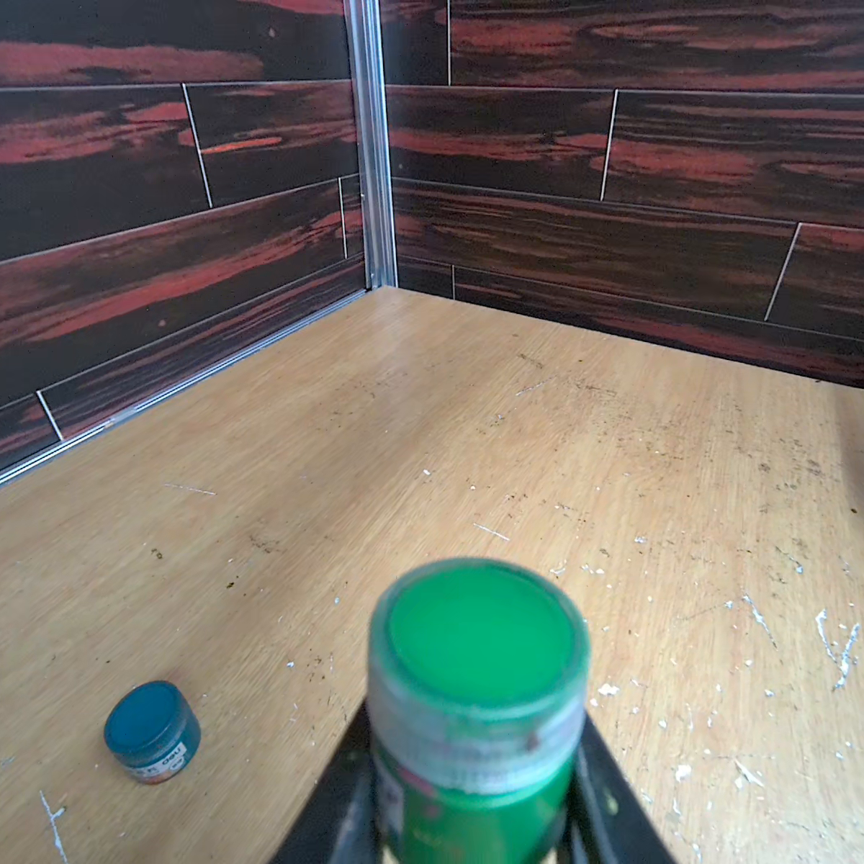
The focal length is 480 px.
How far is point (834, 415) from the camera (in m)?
0.507
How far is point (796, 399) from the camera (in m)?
0.530
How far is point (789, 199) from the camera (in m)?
0.535
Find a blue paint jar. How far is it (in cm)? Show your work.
Position in the image: (153, 727)
Edges: (125, 696), (181, 768)
Size in the image = √((181 − 125)² + (768 − 696)²) = 91 px
Physical size ≈ 4.3 cm
Distance from the camera = focal length × physical size / size in the image = 480 × 4.3 / 91 = 22.7 cm
